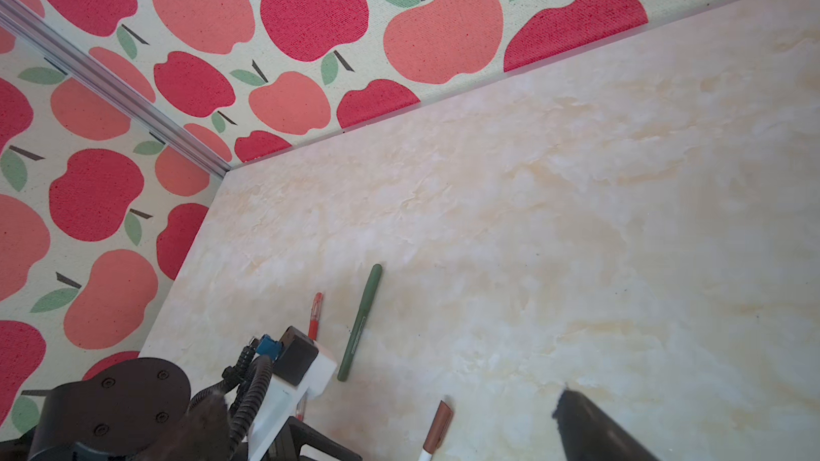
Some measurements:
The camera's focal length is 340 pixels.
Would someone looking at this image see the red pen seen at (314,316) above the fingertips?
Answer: yes
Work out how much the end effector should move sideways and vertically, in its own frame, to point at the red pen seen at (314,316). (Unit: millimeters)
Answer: left by 108 mm / down by 235 mm
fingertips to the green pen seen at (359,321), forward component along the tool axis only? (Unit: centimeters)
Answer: approx. 26.6 cm
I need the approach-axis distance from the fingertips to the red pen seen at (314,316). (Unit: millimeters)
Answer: approx. 306 mm
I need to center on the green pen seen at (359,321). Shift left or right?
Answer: left
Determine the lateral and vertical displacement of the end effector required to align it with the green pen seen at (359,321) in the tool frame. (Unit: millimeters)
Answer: left by 41 mm / down by 208 mm
